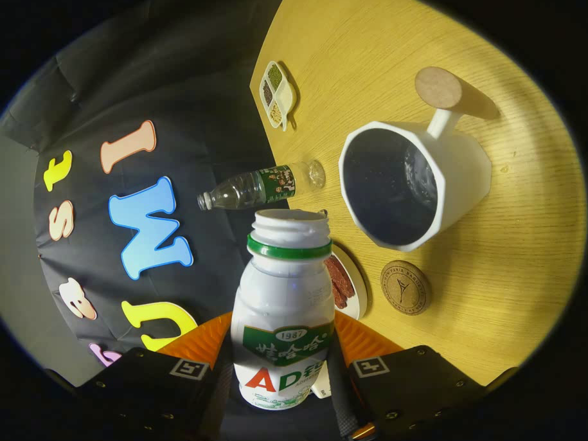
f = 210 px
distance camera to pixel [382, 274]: 27.4 cm
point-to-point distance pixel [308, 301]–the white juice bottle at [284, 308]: 1.2 cm
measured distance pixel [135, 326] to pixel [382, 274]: 83.8 cm
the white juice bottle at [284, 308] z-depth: 8.8 cm
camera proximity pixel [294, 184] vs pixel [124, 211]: pixel [294, 184]
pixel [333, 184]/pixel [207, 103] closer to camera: pixel [333, 184]
